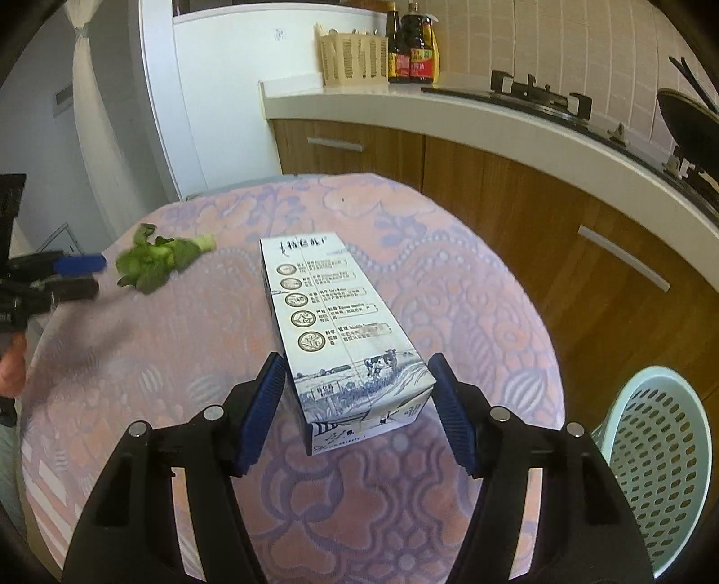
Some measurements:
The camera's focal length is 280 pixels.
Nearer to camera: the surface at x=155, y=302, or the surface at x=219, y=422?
The surface at x=219, y=422.
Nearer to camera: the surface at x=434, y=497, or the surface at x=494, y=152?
The surface at x=434, y=497.
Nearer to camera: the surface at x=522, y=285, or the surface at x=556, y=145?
The surface at x=556, y=145.
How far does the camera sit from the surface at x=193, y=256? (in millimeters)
242 mm.
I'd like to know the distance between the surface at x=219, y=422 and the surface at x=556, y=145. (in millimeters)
331 mm.
